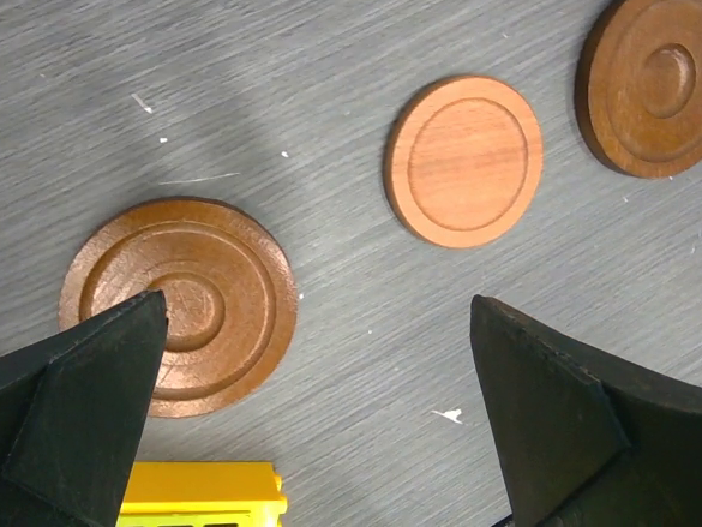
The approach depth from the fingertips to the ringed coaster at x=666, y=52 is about 0.18 m.
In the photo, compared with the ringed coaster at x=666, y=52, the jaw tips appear lower.
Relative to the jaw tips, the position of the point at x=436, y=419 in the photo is lower.
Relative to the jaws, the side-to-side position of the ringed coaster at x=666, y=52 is 0.19 m to the right.
